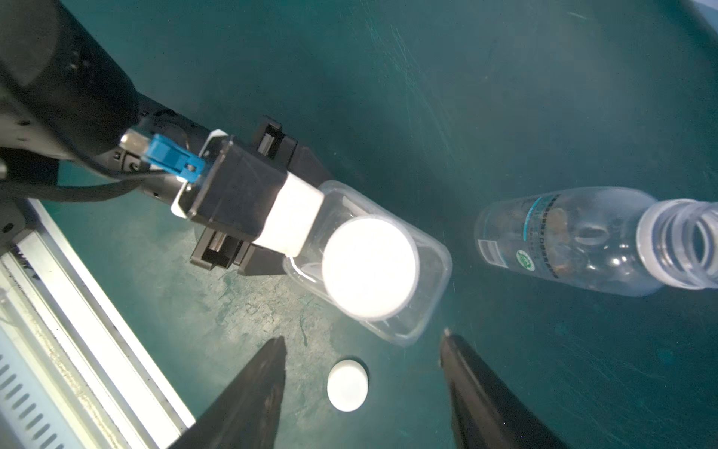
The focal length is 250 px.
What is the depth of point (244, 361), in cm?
25.2
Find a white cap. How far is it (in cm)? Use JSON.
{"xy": [347, 384], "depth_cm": 24.3}
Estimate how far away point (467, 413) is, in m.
0.08
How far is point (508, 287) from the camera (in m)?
0.28
